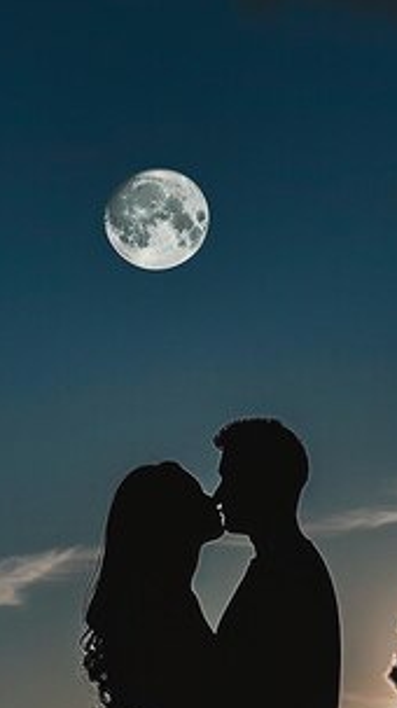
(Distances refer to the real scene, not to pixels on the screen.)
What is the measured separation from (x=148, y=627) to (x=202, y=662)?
0.26 m

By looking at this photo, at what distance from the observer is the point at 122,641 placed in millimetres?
7514

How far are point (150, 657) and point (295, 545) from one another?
75 cm

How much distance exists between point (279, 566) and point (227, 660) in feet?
1.43

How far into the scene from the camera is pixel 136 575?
24.7ft

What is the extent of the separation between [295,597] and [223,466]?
65cm

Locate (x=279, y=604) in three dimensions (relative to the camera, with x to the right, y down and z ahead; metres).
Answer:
(0.33, 1.01, 7.34)

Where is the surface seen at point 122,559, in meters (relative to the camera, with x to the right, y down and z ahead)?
(-0.32, 0.86, 7.55)

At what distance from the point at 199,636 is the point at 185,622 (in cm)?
9

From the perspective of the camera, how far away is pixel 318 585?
7.44 metres

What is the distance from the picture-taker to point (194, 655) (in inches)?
294

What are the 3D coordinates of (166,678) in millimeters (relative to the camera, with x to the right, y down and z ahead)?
(-129, 1330, 7422)

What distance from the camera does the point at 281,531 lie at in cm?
748

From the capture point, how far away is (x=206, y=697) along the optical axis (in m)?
7.41

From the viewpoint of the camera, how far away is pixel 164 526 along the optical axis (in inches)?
295

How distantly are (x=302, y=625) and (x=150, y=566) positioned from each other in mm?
678

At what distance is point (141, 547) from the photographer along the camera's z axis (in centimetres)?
751

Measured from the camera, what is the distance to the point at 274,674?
7325mm
